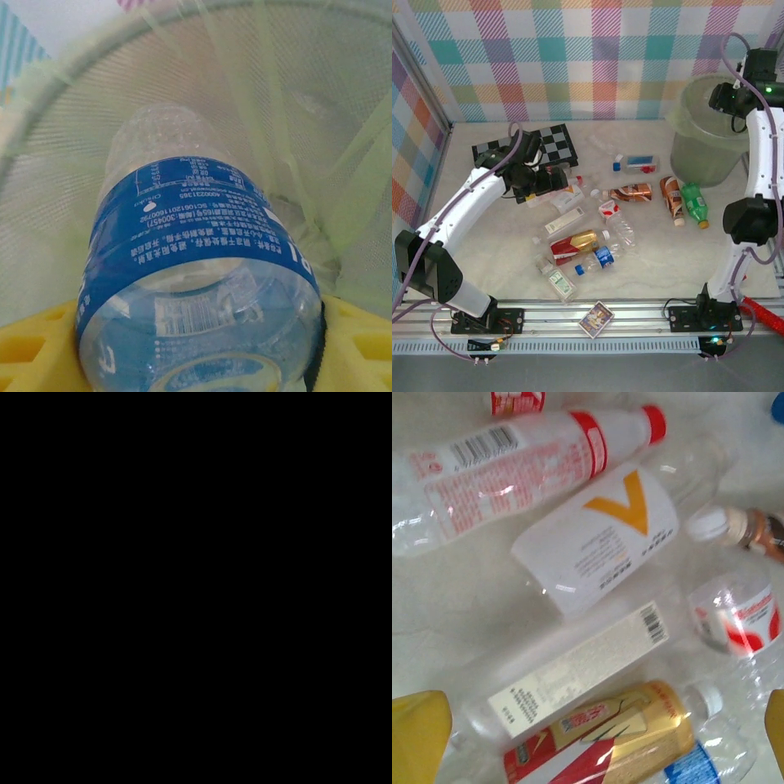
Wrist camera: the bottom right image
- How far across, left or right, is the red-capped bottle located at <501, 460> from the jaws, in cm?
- Left 5.9 centimeters.
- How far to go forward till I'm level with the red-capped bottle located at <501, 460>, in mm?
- 127 millimeters.
